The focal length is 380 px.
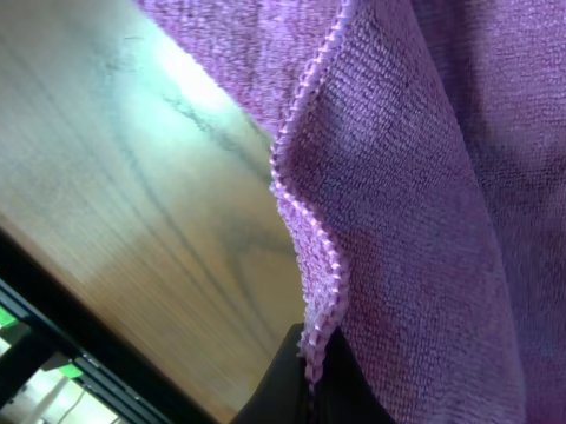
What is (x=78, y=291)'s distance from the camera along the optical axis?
0.889ft

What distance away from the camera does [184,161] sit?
0.575ft

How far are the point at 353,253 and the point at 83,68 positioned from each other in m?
0.142

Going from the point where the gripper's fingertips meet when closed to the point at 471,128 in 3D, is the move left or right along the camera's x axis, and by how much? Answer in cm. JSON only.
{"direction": "right", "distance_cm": 5.5}

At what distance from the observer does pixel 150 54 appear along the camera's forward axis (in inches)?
5.94

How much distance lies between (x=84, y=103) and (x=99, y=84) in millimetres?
15

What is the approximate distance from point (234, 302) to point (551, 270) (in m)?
0.158

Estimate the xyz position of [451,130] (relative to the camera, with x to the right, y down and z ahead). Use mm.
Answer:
(49, -24, 107)

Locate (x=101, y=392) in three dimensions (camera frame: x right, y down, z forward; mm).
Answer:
(-144, 145, 316)

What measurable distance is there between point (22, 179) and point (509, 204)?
0.242 meters

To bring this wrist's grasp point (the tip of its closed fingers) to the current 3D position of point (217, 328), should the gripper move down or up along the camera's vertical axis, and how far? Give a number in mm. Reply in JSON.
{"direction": "down", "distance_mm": 38}

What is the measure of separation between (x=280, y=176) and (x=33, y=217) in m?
0.209

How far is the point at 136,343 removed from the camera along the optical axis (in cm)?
28.8

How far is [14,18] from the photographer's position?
162 millimetres

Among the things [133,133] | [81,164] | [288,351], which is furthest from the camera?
[81,164]

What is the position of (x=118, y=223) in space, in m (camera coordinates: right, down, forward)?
(-0.089, 0.006, 0.215)

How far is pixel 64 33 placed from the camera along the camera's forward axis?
0.158m

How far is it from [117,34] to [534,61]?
146 mm

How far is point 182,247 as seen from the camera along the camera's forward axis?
0.210 metres

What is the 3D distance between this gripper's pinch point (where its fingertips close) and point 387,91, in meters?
0.069

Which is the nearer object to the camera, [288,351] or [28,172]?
[288,351]

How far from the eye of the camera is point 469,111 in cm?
11.8

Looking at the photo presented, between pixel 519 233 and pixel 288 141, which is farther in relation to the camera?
pixel 519 233

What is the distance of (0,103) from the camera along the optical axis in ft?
0.631

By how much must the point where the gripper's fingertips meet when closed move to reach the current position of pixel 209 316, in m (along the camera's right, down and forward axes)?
(-0.051, 0.030, 0.144)

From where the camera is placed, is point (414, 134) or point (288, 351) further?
point (414, 134)

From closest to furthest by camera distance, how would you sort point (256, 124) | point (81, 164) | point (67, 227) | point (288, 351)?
1. point (288, 351)
2. point (256, 124)
3. point (81, 164)
4. point (67, 227)
